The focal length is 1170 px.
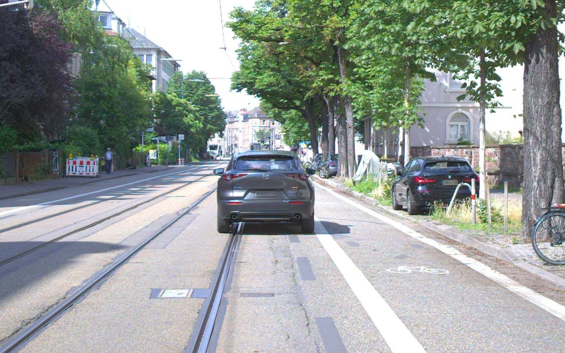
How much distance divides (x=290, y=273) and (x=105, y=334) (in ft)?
16.6

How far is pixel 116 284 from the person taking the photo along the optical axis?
42.8 feet

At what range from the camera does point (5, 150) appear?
166 feet

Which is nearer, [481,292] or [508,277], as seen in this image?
[481,292]

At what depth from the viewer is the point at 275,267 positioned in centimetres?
1504

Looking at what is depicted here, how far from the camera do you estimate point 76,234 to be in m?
20.7

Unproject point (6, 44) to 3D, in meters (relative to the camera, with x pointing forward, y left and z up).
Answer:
(52.46, 12.42, 5.89)

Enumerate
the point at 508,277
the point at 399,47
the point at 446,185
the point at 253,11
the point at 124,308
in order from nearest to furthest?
the point at 124,308 → the point at 508,277 → the point at 446,185 → the point at 399,47 → the point at 253,11

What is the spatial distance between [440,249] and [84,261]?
561 cm

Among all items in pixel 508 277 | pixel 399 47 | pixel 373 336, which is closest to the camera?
pixel 373 336

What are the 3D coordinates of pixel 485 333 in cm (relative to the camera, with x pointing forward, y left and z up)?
(982, -170, -131)

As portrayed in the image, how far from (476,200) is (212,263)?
33.5 feet

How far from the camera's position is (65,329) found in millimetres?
9770

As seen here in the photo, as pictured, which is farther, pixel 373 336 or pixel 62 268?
pixel 62 268

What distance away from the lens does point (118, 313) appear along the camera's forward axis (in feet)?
35.0

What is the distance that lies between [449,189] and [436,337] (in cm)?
1879

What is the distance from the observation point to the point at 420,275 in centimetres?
1428

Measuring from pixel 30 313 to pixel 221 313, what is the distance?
1.74 metres

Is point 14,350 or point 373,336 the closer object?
point 14,350

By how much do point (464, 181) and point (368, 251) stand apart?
1109cm

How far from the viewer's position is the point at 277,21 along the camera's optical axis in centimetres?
5960

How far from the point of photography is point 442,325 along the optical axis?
10.3 meters

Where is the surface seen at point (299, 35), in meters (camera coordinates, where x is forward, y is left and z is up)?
(58.28, -0.84, 6.97)
